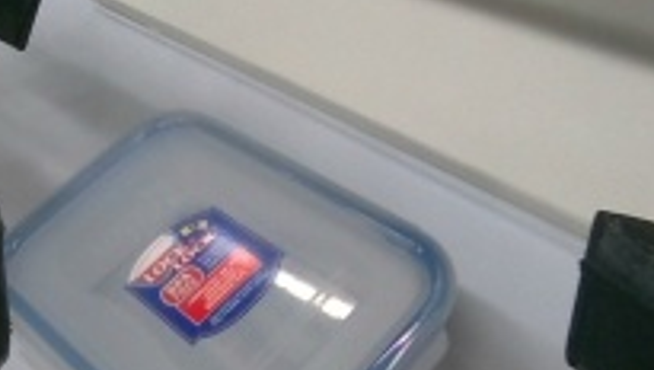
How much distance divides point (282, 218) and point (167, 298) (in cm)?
4.0

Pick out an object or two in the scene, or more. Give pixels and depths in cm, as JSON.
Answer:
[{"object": "container", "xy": [231, 301], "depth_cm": 18.4}]

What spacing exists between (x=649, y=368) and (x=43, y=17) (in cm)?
37.2

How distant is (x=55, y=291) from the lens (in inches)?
7.57

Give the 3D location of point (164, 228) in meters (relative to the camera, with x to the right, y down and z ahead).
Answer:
(-0.049, 0.013, 0.203)

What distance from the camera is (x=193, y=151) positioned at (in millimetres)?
225

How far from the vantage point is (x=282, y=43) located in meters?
0.314

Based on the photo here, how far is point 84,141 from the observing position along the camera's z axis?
0.307 metres

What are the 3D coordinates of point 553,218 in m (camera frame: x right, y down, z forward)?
(0.074, 0.012, 0.246)

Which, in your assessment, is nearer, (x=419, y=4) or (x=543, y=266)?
(x=543, y=266)

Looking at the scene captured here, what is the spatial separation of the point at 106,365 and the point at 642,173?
0.183 metres

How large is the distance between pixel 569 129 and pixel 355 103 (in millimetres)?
78

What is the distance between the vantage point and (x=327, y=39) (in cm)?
31.2

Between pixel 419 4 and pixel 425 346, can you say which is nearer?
pixel 425 346

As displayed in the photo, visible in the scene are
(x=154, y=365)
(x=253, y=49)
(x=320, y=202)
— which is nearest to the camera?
(x=154, y=365)

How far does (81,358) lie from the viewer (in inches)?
6.95

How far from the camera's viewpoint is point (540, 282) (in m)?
0.240

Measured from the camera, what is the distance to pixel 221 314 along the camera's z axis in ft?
0.595
